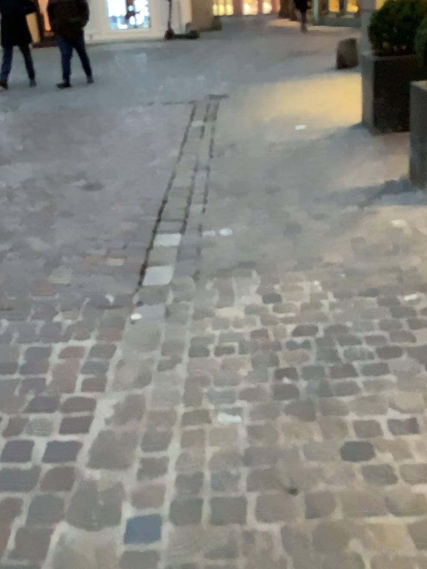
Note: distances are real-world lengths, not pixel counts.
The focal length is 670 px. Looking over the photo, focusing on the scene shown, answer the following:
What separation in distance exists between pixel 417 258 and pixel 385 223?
20.6 inches

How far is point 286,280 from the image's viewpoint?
9.79 ft

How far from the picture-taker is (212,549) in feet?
5.32

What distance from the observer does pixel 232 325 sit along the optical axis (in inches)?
104

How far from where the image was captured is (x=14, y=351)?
2.55 metres

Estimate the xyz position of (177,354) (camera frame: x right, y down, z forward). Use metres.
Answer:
(-0.13, 0.25, 2.48)

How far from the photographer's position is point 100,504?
5.87 ft

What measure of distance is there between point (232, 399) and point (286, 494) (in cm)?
47

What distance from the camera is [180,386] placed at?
89.9 inches

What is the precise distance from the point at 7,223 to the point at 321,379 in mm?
2426

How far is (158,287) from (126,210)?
45.8 inches

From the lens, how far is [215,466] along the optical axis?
6.19 feet

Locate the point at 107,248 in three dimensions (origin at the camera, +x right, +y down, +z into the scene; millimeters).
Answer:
(-552, -187, 3501)

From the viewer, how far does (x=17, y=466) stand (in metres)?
1.94

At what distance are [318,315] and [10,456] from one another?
1.26 metres

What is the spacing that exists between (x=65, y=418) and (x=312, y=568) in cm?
94

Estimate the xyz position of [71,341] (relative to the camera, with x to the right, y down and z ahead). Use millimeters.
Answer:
(-543, 218, 2606)

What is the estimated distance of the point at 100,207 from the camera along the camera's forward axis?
4152 millimetres
